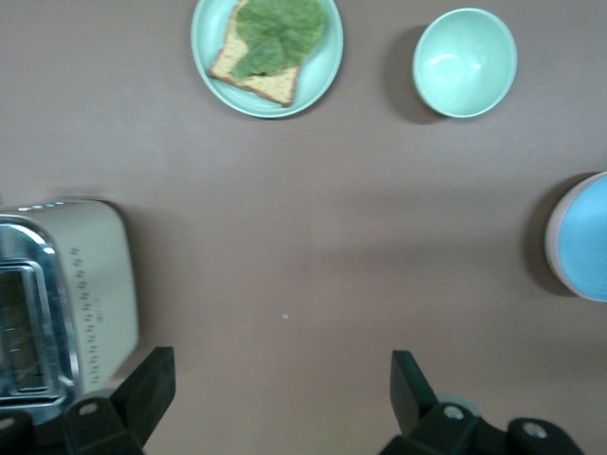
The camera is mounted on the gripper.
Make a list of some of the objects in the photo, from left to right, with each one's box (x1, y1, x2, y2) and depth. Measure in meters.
1. white toaster: [0, 200, 138, 424], 0.389 m
2. light blue plate: [191, 0, 343, 118], 0.506 m
3. bread slice: [209, 0, 301, 107], 0.495 m
4. green lettuce leaf: [231, 0, 326, 81], 0.475 m
5. mint green bowl: [413, 8, 517, 118], 0.508 m
6. light blue plate: [546, 173, 607, 301], 0.552 m

